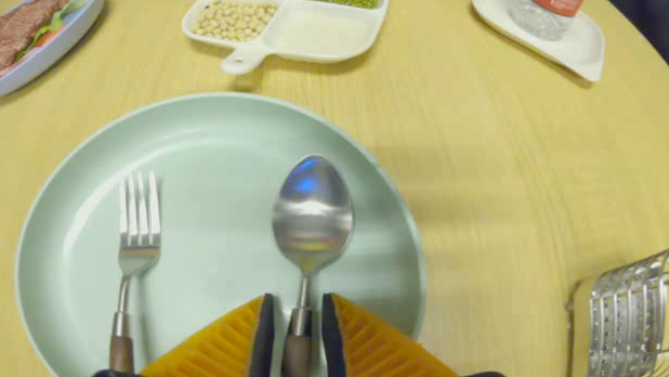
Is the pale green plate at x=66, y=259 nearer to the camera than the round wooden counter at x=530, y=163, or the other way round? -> The pale green plate
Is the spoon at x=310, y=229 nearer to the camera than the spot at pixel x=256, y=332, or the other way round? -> The spot at pixel x=256, y=332
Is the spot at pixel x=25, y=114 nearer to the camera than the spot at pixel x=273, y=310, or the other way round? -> The spot at pixel x=273, y=310
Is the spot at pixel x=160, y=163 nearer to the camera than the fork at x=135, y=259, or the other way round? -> The fork at x=135, y=259
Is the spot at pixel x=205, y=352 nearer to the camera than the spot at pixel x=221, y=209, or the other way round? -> The spot at pixel x=205, y=352
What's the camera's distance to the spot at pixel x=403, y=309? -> ~13.9 cm
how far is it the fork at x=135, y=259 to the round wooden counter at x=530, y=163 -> ~23.5 cm
